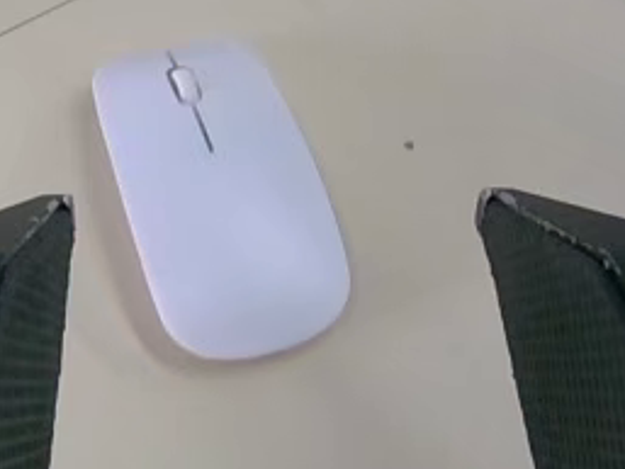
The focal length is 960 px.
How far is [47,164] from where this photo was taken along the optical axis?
0.988 ft

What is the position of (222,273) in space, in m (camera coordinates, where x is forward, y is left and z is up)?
(0.267, 0.026, -0.010)

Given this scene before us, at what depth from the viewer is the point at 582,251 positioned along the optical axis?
0.261ft

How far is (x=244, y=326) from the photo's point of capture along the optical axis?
261 mm

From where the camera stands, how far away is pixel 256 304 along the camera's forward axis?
26.4cm

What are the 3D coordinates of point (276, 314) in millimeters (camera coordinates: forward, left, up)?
(265, 11, -21)

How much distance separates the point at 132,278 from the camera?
0.28m

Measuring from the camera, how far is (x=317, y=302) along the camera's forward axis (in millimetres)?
268

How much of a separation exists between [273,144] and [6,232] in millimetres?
212

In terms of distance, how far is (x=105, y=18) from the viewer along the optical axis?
0.34 metres

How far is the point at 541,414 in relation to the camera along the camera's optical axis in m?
0.09

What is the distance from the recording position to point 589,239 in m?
0.08

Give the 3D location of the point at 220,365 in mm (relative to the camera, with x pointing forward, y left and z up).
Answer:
(267, 26, -36)
